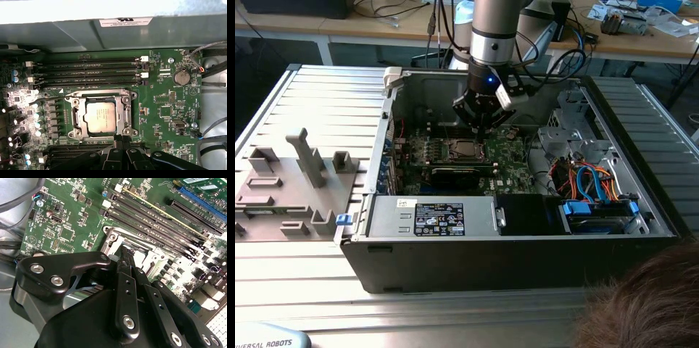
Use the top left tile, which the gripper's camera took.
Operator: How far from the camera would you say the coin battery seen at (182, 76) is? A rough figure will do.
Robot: About 19cm.
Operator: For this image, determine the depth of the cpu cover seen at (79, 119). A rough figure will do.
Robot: About 20cm.
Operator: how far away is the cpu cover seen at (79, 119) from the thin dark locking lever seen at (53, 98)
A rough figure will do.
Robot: About 5cm.
